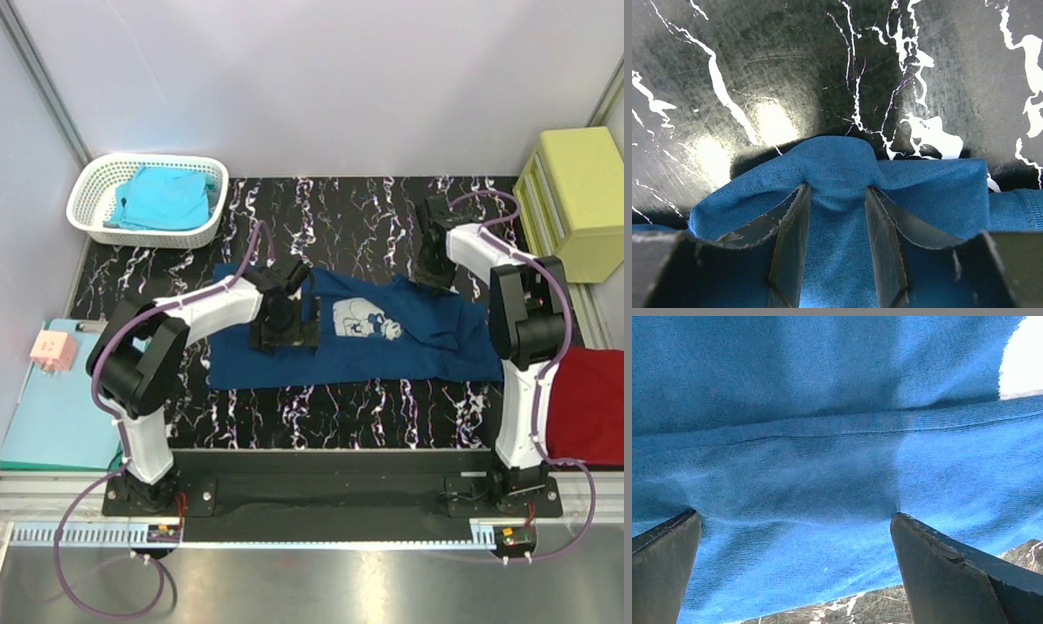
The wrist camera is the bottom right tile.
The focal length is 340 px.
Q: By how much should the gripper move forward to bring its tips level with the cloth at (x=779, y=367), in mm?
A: 19 mm
